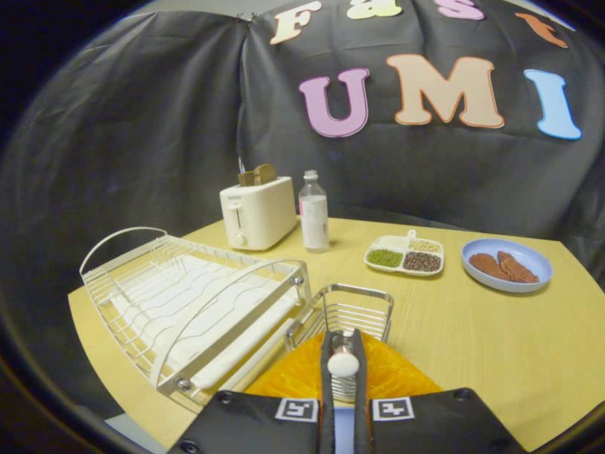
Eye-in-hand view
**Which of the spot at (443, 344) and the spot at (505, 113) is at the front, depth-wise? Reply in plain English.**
That's the spot at (443, 344).

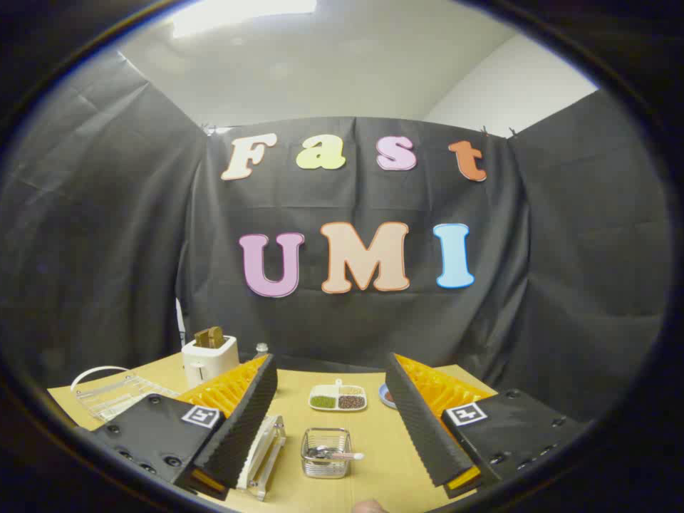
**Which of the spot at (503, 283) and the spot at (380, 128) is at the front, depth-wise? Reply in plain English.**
That's the spot at (503, 283).

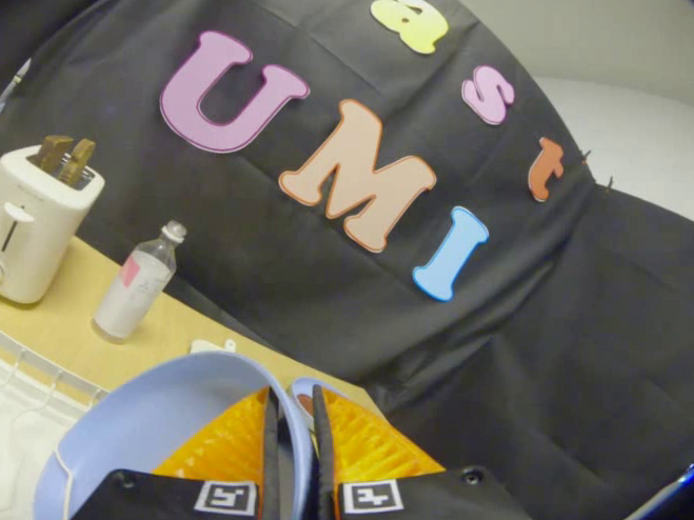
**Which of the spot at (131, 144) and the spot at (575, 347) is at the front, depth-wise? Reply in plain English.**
That's the spot at (131, 144).

